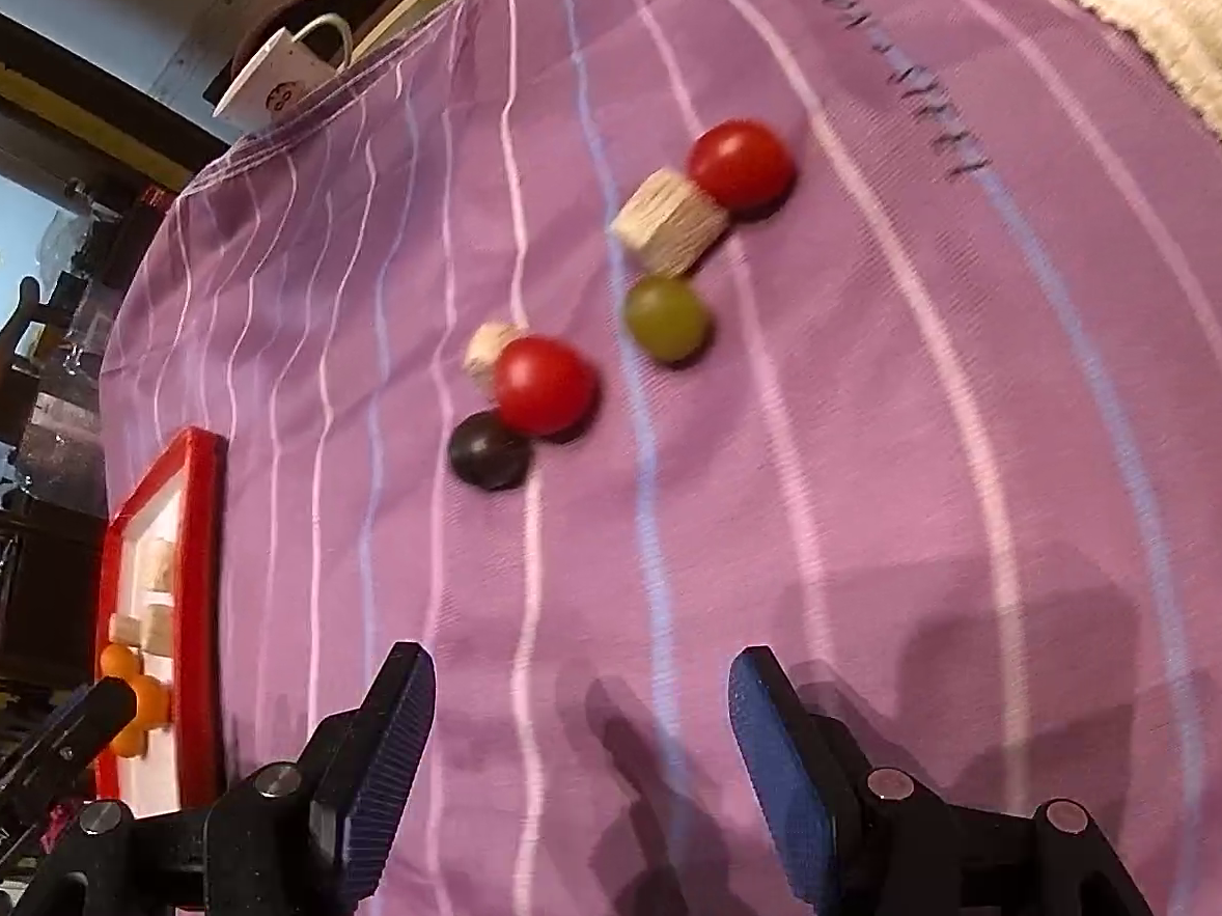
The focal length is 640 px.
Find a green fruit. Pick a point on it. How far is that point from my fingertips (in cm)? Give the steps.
Where the fingertips would meet: at (581, 665), depth ≈ 12.9 cm
Green fruit: at (669, 320), depth ≈ 17.6 cm
Ahead = object depth - fingertip depth = 17.6 - 12.9 = 4.7 cm
Right of the fingertips ≈ 2.6 cm
Down from the fingertips ≈ -8.5 cm
Total distance = √(ahead² + right² + down²) = √(4.7² + 2.6² + (-8.5)²) = 10.1 cm
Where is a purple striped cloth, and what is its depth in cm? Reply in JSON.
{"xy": [1027, 442], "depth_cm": 12.4}
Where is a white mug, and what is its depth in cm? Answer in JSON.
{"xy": [283, 72], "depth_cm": 40.4}
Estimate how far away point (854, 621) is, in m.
0.138
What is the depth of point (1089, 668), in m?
0.102
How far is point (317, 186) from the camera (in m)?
0.436
